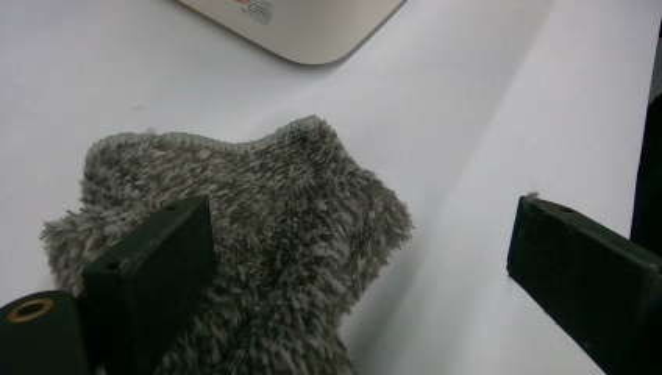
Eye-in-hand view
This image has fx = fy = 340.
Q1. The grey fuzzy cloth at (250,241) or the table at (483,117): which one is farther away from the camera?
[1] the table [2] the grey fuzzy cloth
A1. [1]

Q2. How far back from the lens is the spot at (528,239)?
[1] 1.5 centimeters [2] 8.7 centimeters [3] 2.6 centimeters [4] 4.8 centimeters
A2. [2]

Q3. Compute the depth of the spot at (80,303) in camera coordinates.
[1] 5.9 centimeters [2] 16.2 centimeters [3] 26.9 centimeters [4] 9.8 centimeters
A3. [1]

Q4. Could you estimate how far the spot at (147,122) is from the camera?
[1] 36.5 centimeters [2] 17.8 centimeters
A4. [2]

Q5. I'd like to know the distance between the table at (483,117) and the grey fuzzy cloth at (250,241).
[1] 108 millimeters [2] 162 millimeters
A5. [2]

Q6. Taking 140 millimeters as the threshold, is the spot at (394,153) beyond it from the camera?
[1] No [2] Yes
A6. [2]

